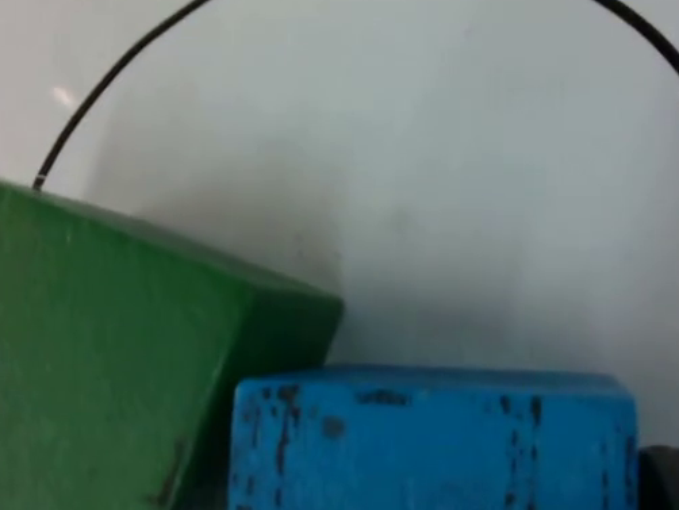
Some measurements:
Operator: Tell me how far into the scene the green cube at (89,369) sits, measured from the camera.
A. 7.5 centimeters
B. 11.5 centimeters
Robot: B. 11.5 centimeters
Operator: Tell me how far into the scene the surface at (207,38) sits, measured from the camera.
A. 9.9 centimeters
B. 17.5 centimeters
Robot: B. 17.5 centimeters
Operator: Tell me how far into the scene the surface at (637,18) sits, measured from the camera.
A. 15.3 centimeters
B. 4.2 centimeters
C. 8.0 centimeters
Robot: A. 15.3 centimeters
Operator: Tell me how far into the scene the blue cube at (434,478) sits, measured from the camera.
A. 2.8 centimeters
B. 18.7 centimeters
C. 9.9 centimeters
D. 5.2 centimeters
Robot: C. 9.9 centimeters
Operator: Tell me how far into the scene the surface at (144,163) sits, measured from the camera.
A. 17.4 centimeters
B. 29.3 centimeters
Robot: A. 17.4 centimeters
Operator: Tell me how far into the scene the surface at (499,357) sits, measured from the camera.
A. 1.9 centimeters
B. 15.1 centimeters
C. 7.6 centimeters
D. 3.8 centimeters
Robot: B. 15.1 centimeters
